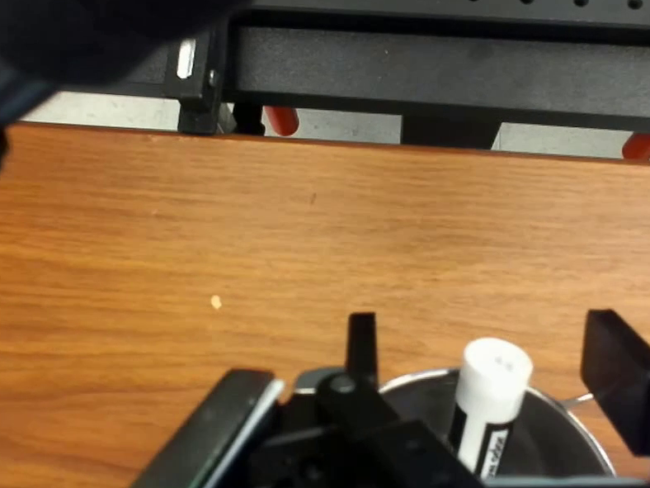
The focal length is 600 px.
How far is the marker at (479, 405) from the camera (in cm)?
16.2
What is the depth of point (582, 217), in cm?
25.9
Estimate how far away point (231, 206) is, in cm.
26.2
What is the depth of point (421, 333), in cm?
25.2
